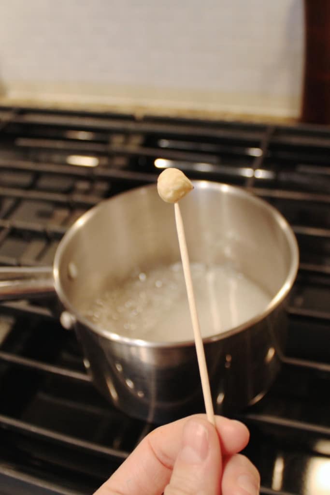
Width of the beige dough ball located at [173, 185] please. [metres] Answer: 0.017 m
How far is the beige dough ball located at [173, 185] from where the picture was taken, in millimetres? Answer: 402 mm
